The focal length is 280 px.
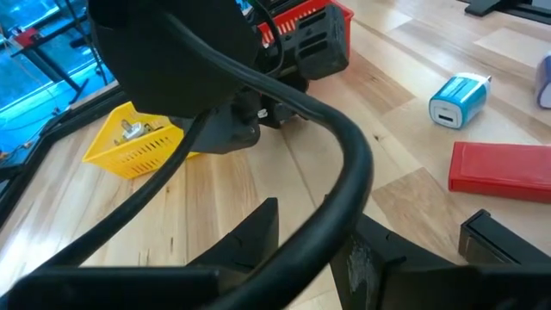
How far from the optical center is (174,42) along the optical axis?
110 mm

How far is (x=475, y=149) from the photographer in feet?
0.62

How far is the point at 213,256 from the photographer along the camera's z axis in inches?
2.43

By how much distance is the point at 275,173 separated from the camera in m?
0.27

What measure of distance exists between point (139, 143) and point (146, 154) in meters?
0.02

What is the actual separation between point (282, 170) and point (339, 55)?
0.12 metres

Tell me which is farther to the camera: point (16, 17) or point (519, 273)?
point (16, 17)

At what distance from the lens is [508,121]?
0.697ft

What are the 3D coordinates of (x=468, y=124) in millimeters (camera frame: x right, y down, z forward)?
(155, -27, 224)

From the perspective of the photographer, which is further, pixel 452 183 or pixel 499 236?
pixel 452 183

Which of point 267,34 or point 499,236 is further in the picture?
point 267,34

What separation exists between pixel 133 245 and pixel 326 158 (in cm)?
21.4

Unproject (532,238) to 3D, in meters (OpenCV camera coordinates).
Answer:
(0.146, 0.046, 0.158)

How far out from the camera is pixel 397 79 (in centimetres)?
29.5

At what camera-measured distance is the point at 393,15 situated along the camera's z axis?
38.9cm

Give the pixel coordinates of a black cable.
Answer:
(349, 164)

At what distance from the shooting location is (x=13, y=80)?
11.705ft

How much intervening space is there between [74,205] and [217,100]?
36.2cm
